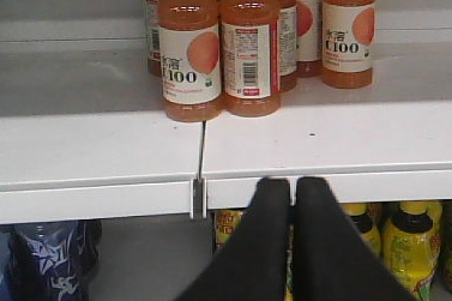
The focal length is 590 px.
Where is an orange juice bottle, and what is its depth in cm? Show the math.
Pixel: (249, 7)
Edges: (221, 22), (277, 22)
Span in the image = 277 - 221 = 56 px
True span ~ 5.9 cm
Depth = focal length * true span / span in the image = 590 * 5.9 / 56 = 62.2 cm
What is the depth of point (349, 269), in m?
0.082
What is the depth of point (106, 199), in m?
0.538
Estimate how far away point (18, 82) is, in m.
0.739
